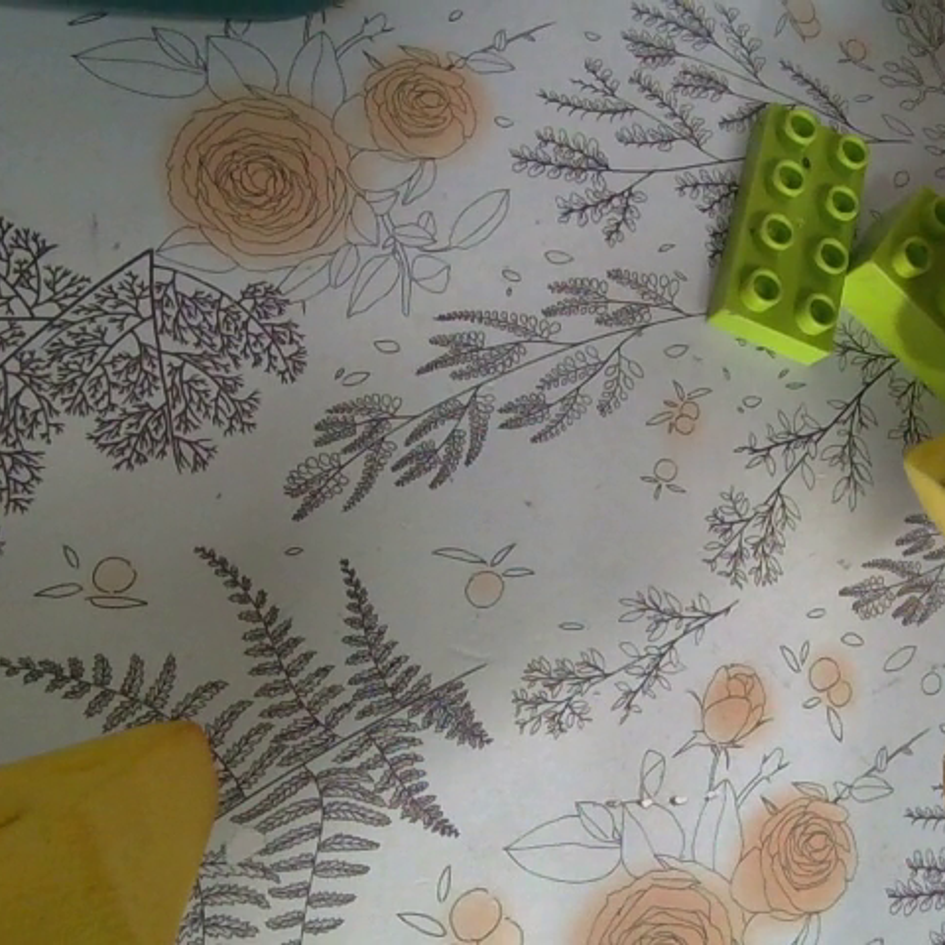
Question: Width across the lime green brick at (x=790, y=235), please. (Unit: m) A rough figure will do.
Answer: 0.03 metres

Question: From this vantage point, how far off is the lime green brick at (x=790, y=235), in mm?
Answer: About 191 millimetres from the camera.

